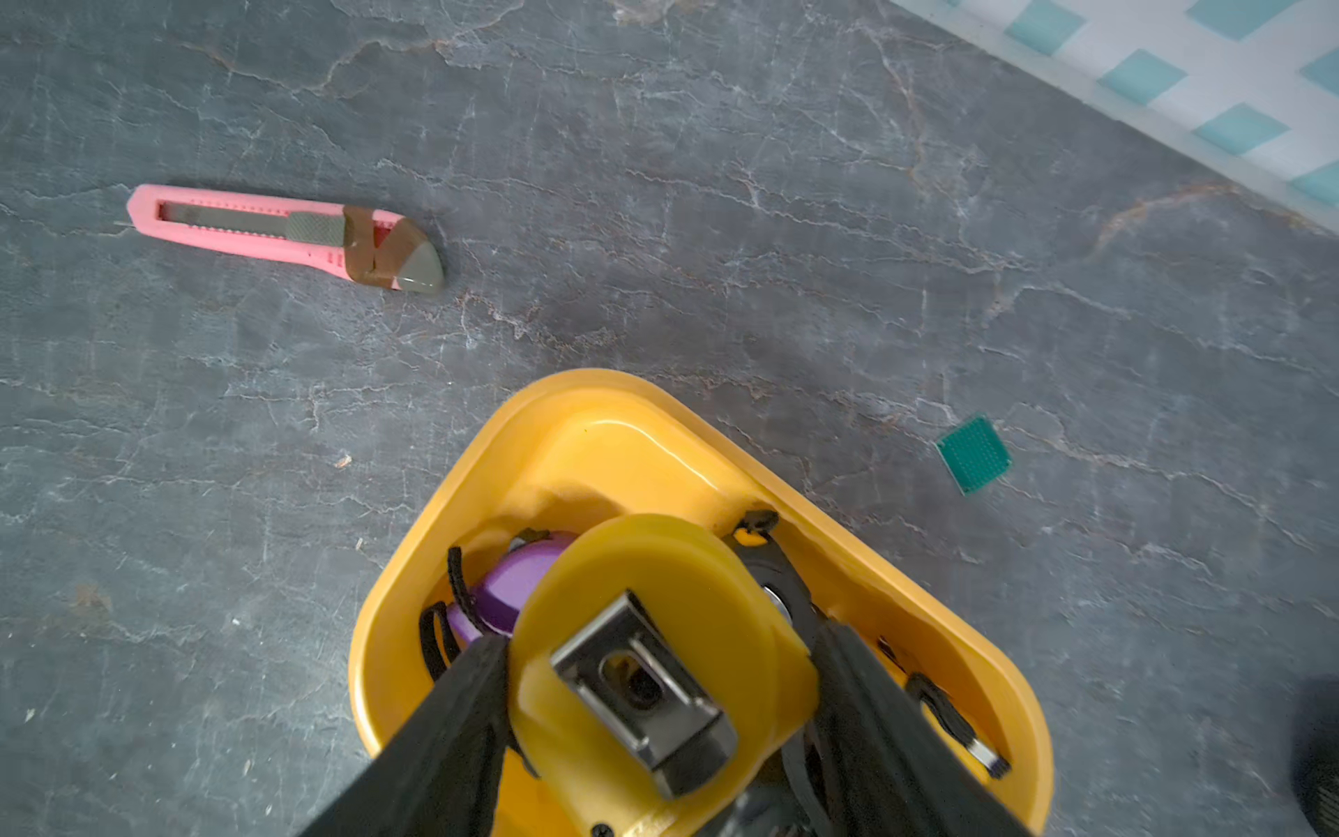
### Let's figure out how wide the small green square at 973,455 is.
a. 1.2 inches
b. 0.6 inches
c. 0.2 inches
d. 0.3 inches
a

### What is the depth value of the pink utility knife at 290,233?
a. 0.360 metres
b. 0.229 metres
b

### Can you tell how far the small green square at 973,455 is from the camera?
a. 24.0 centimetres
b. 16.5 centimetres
a

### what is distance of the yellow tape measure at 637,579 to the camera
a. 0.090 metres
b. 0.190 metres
a

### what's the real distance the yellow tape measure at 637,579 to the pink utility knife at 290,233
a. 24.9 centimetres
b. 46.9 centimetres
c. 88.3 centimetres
a

